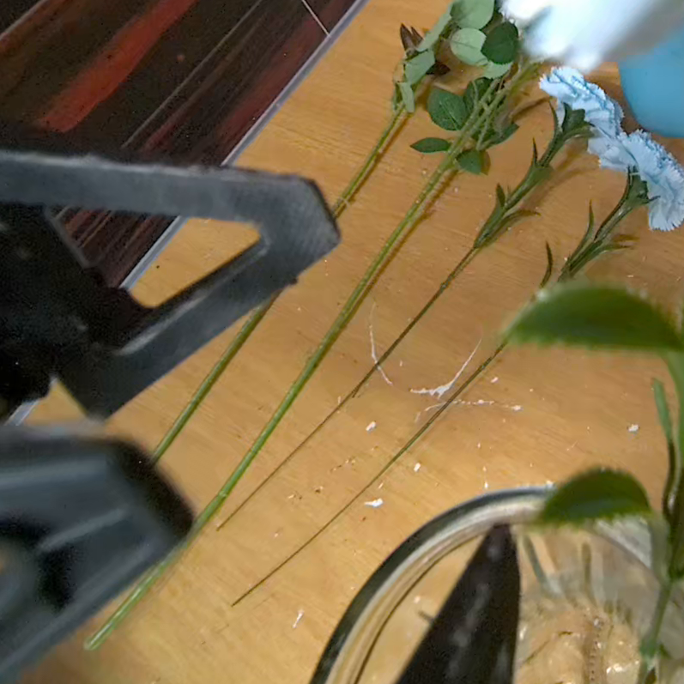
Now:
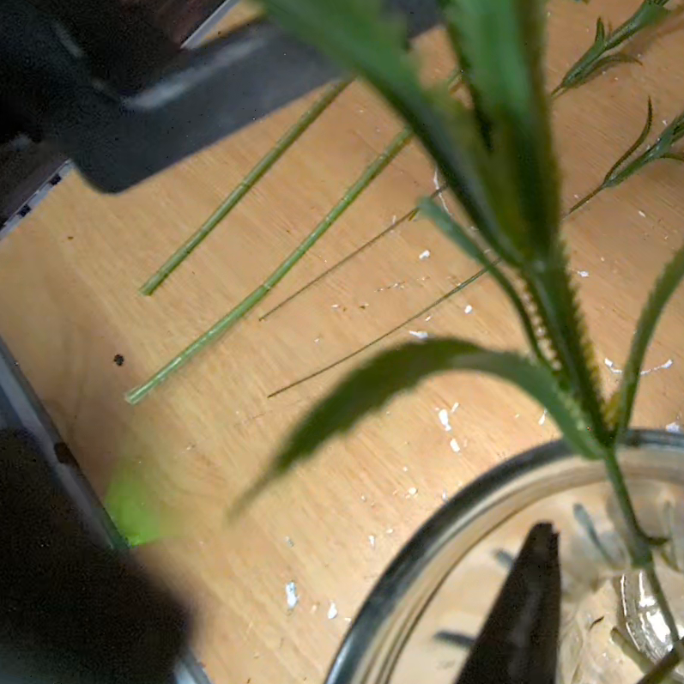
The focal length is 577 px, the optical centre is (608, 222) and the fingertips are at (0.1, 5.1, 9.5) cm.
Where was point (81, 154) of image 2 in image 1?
[81, 395]
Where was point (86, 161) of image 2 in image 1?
[84, 398]
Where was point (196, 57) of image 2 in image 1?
[162, 313]
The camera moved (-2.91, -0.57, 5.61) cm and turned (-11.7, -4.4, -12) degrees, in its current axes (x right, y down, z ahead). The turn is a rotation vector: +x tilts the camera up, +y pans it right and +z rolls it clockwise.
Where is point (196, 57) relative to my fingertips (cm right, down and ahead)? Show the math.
Same point in image 1: (162, 313)
Lens distortion: small, but non-square pixels can throw off triangulation
Estimated depth ≈ 8.1 cm
Right of the camera = (x - centre x) * depth / focal length = (196 - 608) * 8.1 / 577 = -5.8 cm
Down from the camera = (y - centre y) * depth / focal length = (57 - 222) * 8.1 / 577 = -2.3 cm
Offset = (right, down, depth) - fingertips = (-5.8, -2.3, 8.1) - (0.1, 5.1, 9.5) = (-5.9, -7.4, -1.4) cm
Between the fingers? no
